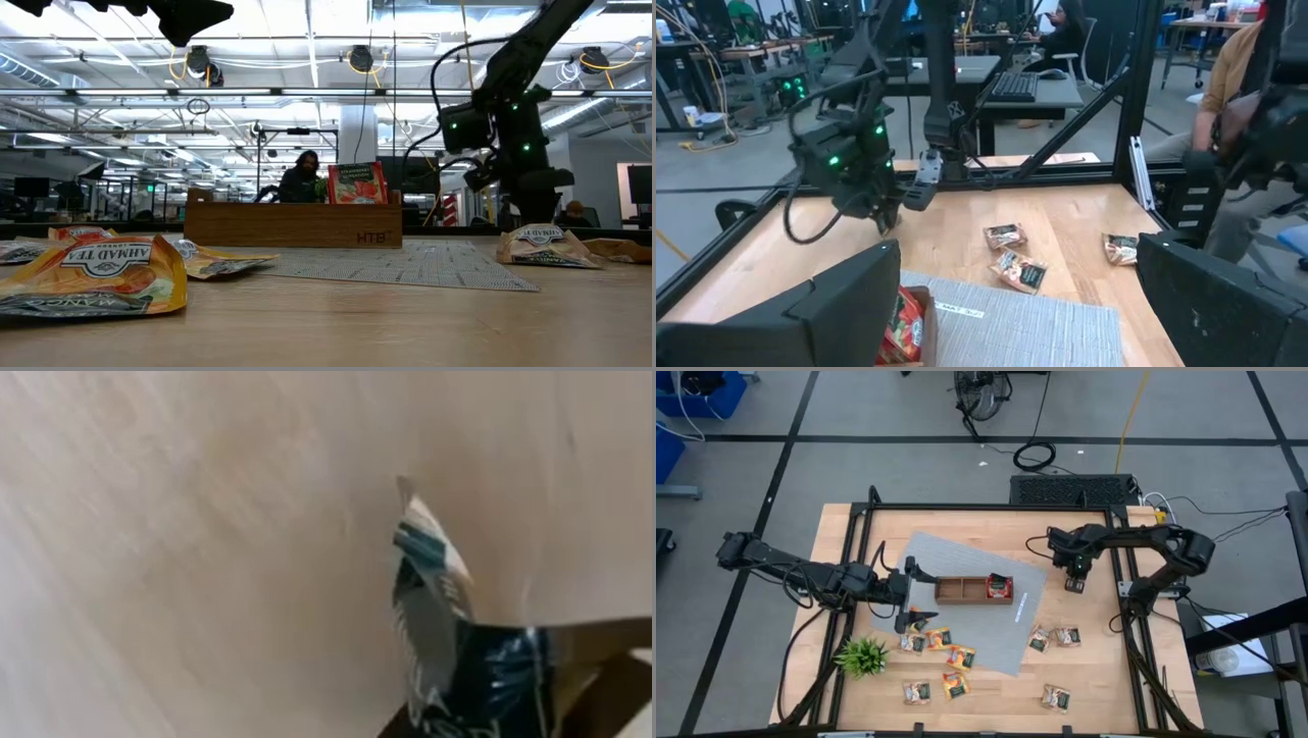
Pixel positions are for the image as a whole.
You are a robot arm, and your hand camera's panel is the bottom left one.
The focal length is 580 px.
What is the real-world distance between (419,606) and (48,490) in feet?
0.186

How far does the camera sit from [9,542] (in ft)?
0.312

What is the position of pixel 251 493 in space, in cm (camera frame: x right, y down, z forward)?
(-1.0, -0.9, 8.9)

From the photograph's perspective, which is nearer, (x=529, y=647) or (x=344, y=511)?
(x=529, y=647)

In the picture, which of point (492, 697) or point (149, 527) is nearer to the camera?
point (492, 697)

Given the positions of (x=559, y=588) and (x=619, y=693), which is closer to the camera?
(x=619, y=693)

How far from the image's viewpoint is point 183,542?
9.3 centimetres

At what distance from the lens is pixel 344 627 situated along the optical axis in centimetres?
9.6

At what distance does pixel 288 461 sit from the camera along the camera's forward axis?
0.086 metres

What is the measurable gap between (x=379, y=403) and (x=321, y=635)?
0.038m

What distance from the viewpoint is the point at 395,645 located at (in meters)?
0.097

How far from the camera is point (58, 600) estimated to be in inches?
3.88

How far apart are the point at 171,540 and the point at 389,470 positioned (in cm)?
3.5

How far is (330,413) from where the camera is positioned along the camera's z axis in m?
0.083

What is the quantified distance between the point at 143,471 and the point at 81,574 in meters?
0.020

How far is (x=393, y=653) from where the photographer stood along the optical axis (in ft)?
0.318

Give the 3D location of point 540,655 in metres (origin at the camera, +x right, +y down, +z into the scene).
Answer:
(0.025, 0.012, 0.064)
